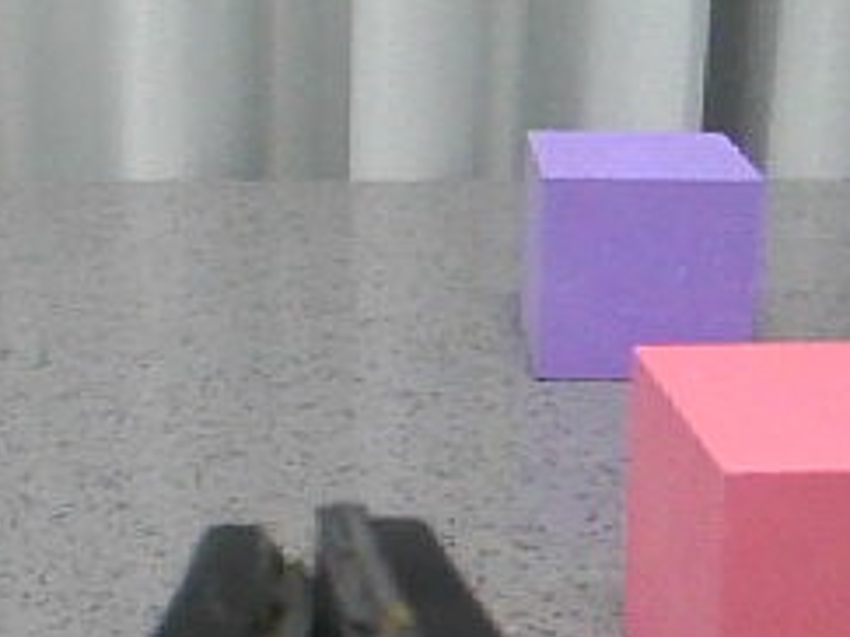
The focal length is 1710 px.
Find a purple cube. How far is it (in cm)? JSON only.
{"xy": [641, 253], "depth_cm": 47.9}
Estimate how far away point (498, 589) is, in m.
0.371
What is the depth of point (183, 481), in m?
0.426
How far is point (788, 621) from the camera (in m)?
0.291
